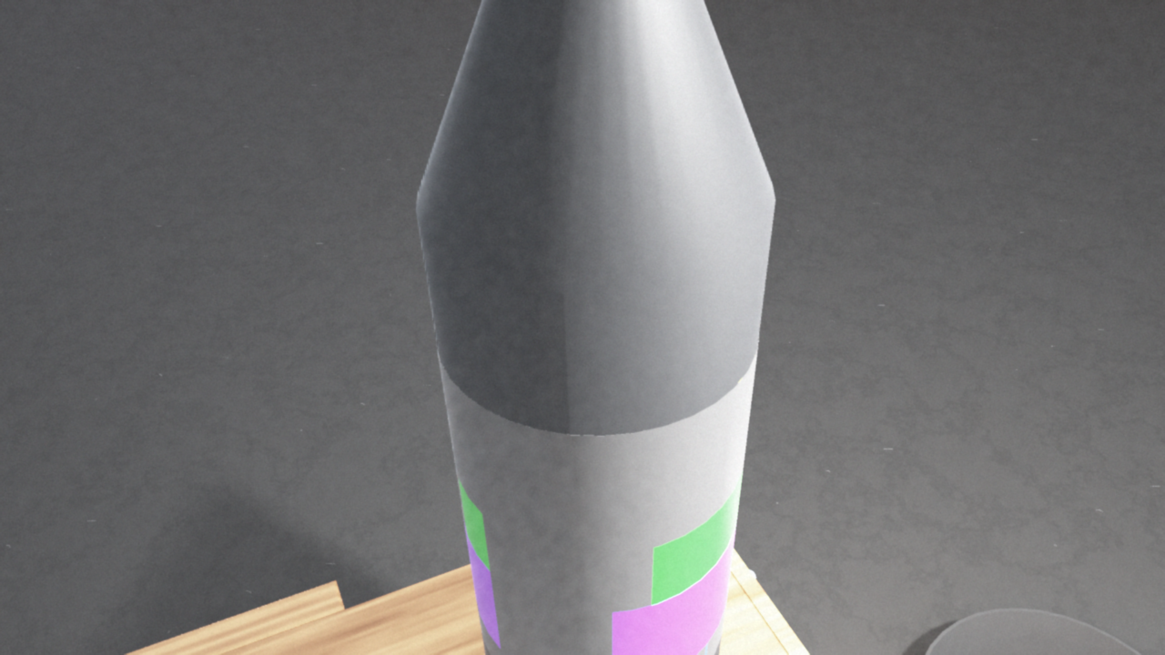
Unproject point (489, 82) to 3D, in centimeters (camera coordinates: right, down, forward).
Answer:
(-1.7, -4.4, 16.4)

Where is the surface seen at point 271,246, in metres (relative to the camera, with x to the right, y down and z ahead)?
(-0.501, -0.130, 1.477)

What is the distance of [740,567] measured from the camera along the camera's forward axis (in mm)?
343

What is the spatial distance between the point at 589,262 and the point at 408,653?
207 millimetres

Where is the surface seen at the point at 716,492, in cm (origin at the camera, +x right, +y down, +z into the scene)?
(3.2, 3.9, 21.6)

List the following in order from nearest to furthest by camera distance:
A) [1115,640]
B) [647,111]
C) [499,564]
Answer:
1. [647,111]
2. [499,564]
3. [1115,640]

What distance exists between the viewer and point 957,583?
943 mm

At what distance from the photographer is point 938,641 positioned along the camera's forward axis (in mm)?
841

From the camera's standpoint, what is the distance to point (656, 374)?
18.0cm

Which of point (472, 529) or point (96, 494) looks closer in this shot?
point (472, 529)

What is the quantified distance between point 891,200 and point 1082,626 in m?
0.854

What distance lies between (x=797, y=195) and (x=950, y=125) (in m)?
0.425

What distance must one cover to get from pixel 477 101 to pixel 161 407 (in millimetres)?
1151

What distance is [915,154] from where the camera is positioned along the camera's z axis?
1.675 m

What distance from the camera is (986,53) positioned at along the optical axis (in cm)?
203.8

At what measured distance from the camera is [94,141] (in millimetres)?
1793

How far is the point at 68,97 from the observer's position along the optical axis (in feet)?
6.432

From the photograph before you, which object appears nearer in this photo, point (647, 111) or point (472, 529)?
point (647, 111)

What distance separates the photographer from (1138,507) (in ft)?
3.333

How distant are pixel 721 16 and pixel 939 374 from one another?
134.9 cm

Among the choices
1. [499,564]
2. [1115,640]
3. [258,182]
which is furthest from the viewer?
[258,182]

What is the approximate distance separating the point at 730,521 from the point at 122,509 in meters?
1.001

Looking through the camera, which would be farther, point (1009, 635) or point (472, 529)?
point (1009, 635)
